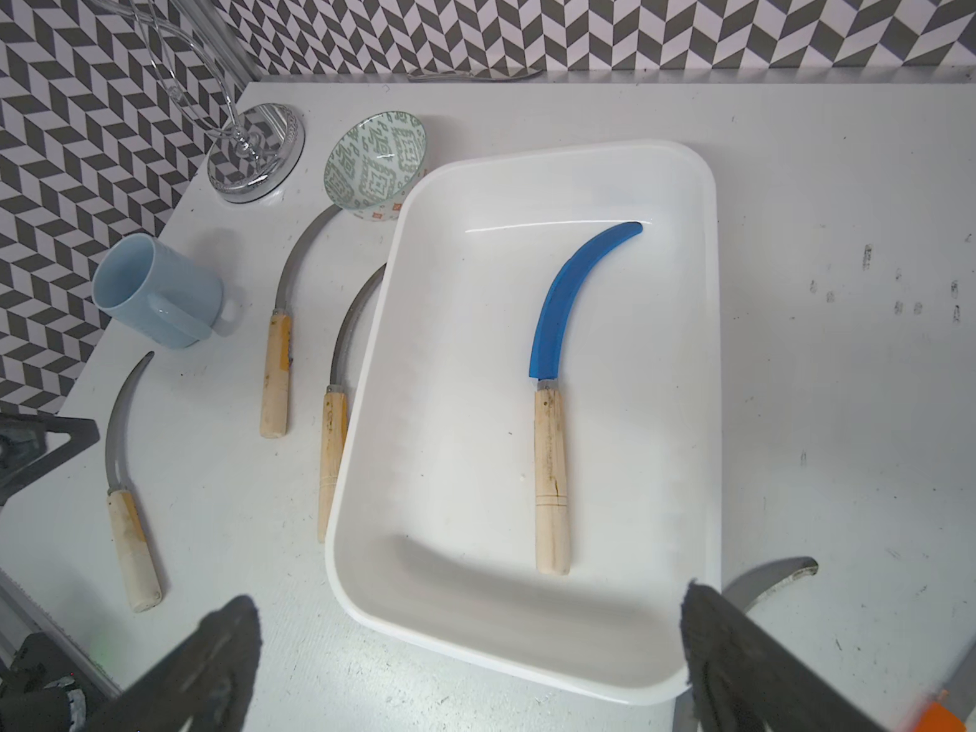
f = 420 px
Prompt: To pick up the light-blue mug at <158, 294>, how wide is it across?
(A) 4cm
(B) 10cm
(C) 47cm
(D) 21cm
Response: B

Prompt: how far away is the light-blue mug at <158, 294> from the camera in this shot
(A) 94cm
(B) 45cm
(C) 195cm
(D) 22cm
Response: B

